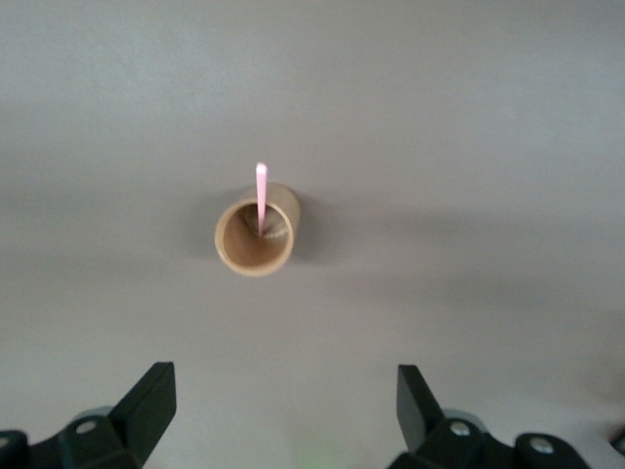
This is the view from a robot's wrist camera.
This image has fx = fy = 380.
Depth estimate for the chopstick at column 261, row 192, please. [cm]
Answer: 35.9 centimeters.
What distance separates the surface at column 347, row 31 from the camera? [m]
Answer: 0.450 meters.
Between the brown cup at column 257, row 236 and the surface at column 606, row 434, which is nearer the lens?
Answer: The brown cup at column 257, row 236.
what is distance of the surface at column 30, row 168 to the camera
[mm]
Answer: 505 millimeters.
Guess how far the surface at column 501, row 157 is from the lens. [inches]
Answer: 19.3 inches.
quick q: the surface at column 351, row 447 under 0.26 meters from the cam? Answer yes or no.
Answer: No.
